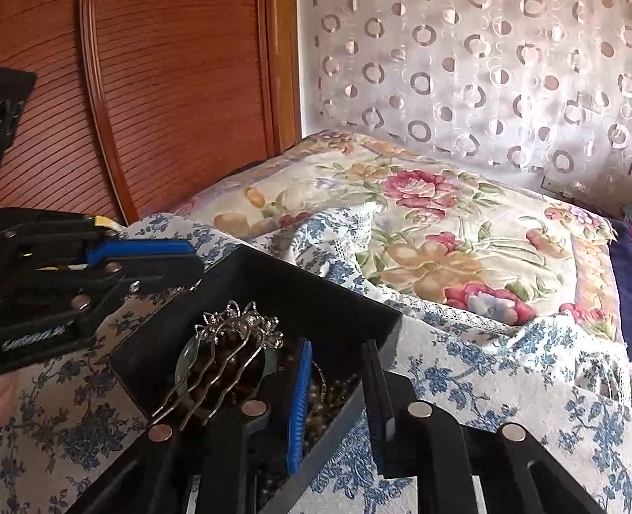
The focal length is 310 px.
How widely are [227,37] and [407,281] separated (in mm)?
1031

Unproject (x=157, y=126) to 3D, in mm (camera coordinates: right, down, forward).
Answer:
(-505, -414, 822)

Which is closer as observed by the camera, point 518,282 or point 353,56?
point 518,282

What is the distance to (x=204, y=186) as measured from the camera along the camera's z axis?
1075 mm

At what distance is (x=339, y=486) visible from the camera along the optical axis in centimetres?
13.7

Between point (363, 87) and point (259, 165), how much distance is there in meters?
1.188

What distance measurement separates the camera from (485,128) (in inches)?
60.78

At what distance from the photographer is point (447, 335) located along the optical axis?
0.691ft

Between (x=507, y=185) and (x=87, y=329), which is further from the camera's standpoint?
(x=507, y=185)

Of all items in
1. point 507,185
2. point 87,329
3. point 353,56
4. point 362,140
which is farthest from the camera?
point 353,56

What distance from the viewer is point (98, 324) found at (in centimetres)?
9.2

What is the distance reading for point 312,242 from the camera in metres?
0.718

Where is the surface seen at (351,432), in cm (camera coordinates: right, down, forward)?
(2.0, 10.5, 16.3)

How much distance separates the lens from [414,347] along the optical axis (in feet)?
0.678

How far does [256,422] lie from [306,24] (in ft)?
7.804

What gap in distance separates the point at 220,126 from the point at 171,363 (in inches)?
41.34

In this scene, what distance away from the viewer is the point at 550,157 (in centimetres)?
137.6

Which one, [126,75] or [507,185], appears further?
[507,185]

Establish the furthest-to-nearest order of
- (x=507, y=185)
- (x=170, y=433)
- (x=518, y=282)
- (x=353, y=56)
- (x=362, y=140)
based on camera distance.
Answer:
(x=353, y=56), (x=362, y=140), (x=507, y=185), (x=518, y=282), (x=170, y=433)

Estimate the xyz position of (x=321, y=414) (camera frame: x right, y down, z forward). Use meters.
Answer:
(0.002, 0.087, 0.156)

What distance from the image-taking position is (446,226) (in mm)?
820

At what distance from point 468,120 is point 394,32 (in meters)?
0.719

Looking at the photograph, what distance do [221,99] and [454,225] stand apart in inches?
35.91
